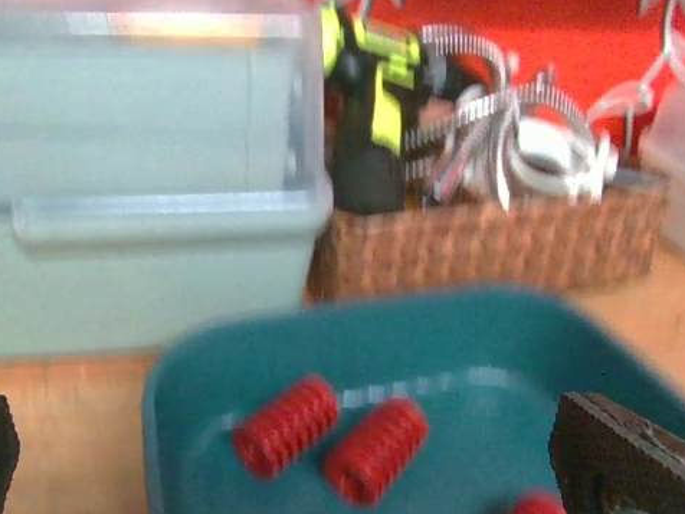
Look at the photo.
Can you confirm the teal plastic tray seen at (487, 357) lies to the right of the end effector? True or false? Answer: true
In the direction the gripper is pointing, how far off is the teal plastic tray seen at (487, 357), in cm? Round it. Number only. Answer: 20
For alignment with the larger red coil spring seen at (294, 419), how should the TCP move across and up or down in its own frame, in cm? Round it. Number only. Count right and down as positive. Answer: [1, 14]
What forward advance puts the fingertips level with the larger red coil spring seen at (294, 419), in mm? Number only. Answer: 141
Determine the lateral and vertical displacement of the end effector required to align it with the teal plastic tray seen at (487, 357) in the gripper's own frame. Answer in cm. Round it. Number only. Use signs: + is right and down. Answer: [13, 15]
